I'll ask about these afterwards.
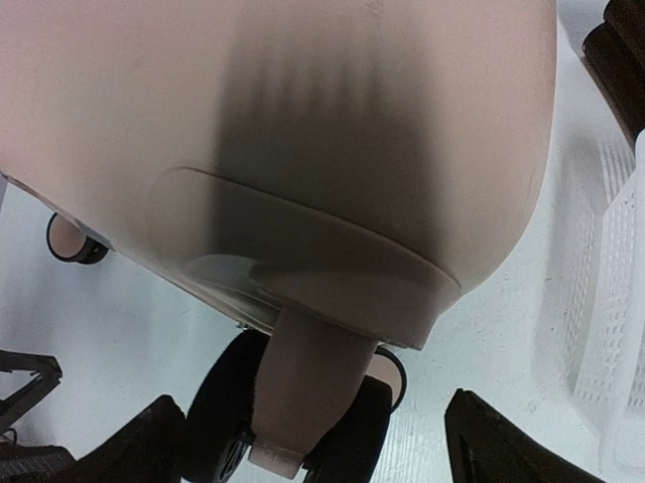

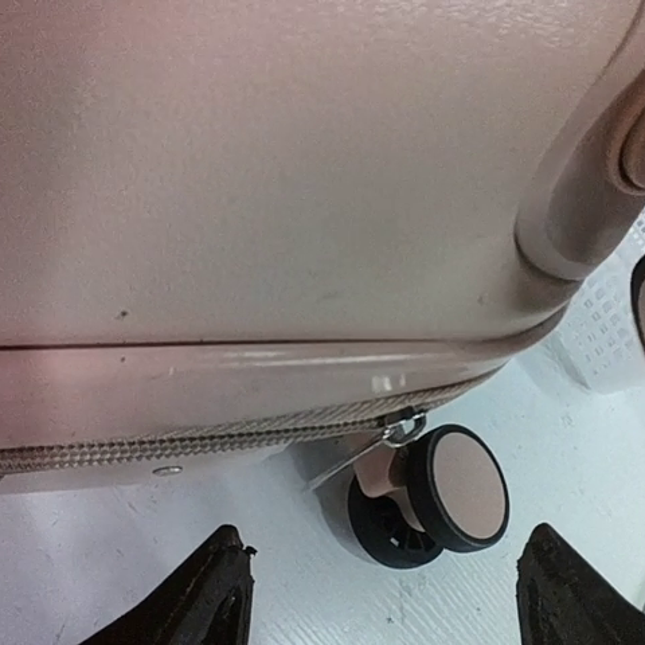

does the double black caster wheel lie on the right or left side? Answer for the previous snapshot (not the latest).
Left.
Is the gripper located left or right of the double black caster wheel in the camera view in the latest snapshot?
Left.
